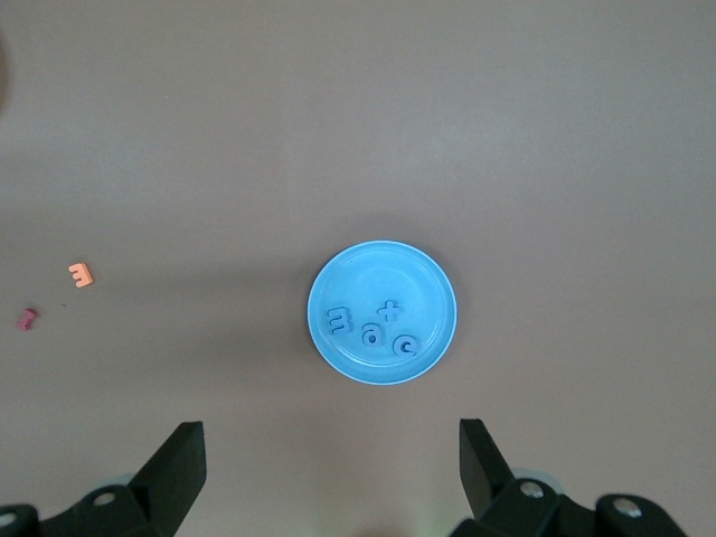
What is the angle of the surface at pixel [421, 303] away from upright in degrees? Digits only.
84
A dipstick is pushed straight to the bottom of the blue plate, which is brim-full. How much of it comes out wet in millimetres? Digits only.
18
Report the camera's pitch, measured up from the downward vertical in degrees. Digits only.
10
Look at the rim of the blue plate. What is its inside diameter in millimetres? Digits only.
185
